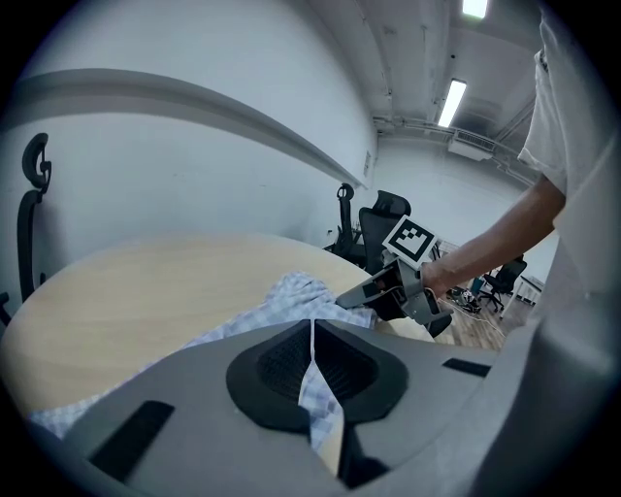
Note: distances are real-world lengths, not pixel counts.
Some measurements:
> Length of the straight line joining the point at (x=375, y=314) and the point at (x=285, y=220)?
Looks like 147 centimeters.
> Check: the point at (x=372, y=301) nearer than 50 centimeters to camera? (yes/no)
Yes
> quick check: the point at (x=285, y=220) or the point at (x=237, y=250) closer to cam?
The nearer one is the point at (x=237, y=250).
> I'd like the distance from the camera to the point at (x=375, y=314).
It's roughly 25 centimeters from the lens.
